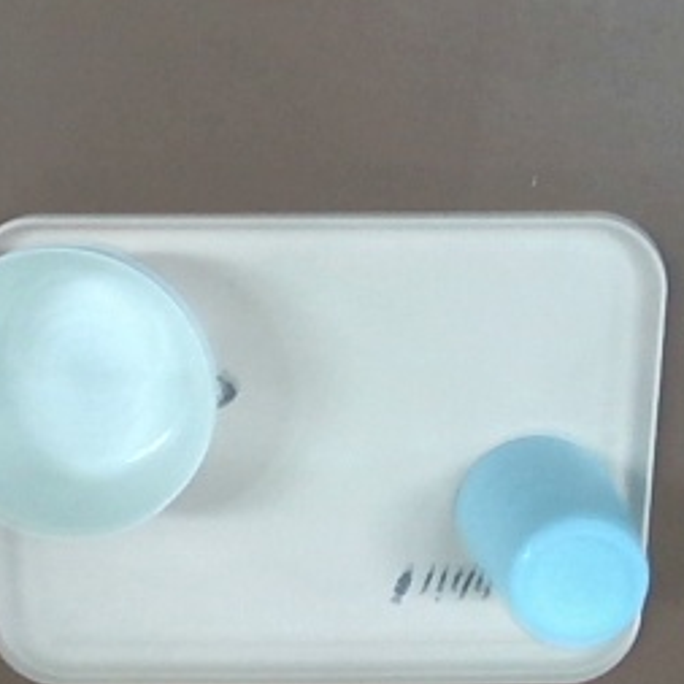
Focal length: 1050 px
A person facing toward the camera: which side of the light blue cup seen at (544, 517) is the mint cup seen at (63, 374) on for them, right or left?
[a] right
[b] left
a
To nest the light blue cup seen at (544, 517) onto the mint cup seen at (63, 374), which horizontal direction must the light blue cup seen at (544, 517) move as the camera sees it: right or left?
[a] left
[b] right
a
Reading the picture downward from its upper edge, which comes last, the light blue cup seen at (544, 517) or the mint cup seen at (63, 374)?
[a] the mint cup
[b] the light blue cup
b
